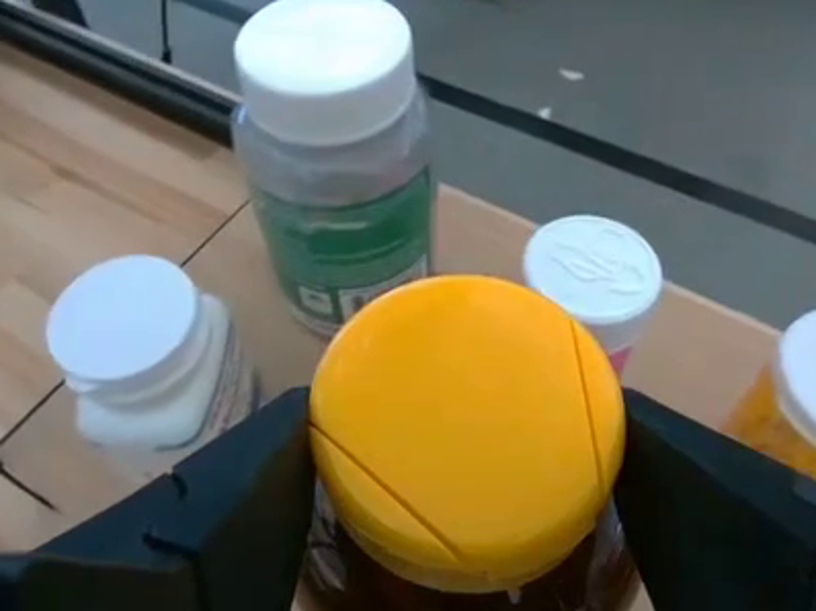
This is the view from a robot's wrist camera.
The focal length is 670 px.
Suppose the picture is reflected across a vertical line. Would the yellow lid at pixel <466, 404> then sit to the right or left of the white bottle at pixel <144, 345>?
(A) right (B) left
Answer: (B)
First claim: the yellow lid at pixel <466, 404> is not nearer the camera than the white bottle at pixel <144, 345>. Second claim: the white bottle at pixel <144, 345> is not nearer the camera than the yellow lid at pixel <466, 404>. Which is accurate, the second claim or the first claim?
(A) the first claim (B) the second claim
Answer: (B)
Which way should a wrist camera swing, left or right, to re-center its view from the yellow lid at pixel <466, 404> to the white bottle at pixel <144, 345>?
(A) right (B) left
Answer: (B)
